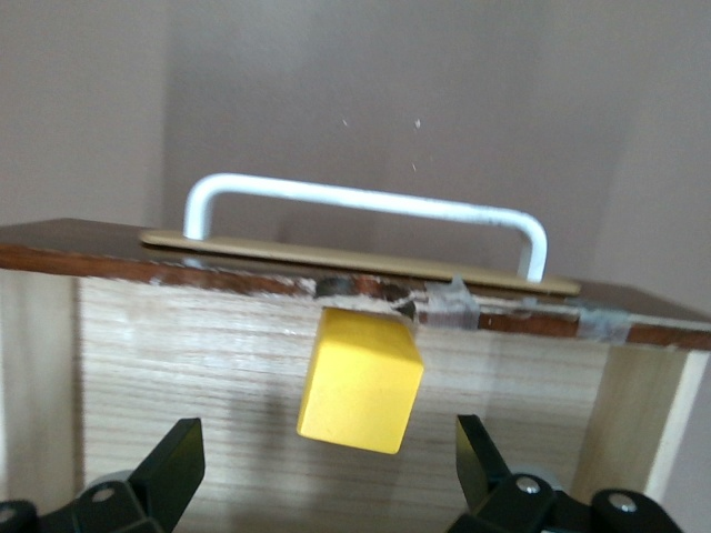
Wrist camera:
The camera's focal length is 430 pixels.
Q: How far are the gripper fingertips from the handle @ (x=367, y=205)?
Options: 0.02 meters | 0.04 meters | 0.09 meters
A: 0.09 meters
Q: Does the TCP fall short of the yellow block @ (x=361, y=378) after 0.04 meters along its heading?
Options: Yes | No
A: No
Q: State whether the yellow block @ (x=361, y=378) appears left or right of the gripper.
Options: right | left
A: right
Q: quick one: wrist camera frame, up or down for the fingers to point at the yellow block @ (x=361, y=378)
Options: down | up
A: up
